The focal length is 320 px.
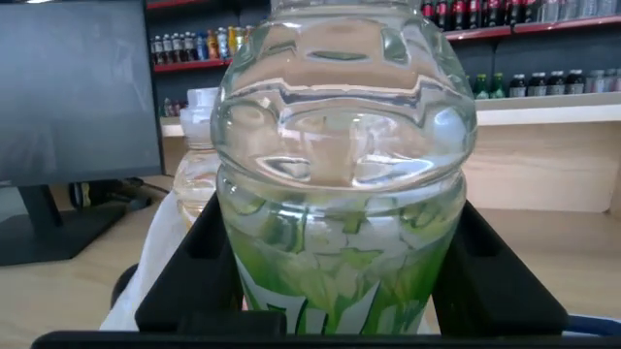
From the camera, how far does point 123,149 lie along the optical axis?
0.544m

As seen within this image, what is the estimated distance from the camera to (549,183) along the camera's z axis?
493 millimetres

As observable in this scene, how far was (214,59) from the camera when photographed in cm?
205.3

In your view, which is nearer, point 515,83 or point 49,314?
point 49,314

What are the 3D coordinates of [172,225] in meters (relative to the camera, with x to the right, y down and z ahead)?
(-0.150, 0.057, 0.339)

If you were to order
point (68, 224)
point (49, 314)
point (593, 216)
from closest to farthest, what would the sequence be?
1. point (49, 314)
2. point (593, 216)
3. point (68, 224)

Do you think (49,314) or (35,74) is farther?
(35,74)

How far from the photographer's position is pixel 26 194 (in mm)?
562

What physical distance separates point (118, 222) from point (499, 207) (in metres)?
0.717

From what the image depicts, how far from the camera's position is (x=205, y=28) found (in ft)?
7.006

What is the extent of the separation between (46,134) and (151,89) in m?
0.207

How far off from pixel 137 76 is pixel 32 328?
38.9cm

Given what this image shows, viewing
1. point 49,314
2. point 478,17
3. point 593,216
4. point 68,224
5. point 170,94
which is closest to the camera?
point 49,314

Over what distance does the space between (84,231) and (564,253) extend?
79.6 centimetres

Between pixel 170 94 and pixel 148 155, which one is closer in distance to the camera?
pixel 148 155

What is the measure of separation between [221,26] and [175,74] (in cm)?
45.8

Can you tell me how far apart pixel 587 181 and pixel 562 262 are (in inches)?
5.83

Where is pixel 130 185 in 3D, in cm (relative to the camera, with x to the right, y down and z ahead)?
(-40.8, 3.0, 71.2)

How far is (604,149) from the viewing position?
46.1 centimetres

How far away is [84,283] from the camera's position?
1.483 feet

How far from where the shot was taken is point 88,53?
0.534 meters

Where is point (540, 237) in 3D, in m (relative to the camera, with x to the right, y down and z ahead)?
(0.347, 0.099, 0.486)

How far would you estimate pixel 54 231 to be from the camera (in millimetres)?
607
